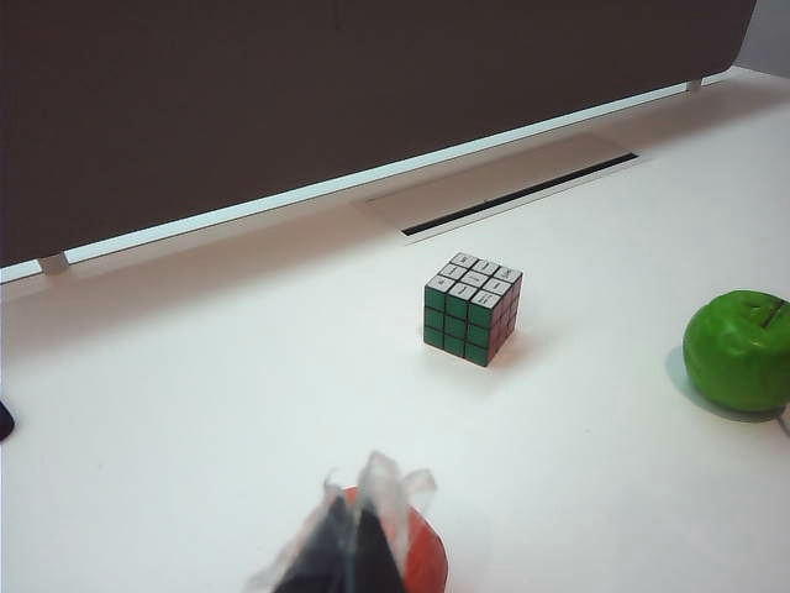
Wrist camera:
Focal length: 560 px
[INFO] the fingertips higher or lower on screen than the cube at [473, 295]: lower
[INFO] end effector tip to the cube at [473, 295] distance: 324mm
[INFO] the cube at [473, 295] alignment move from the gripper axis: 56mm right; 118mm down
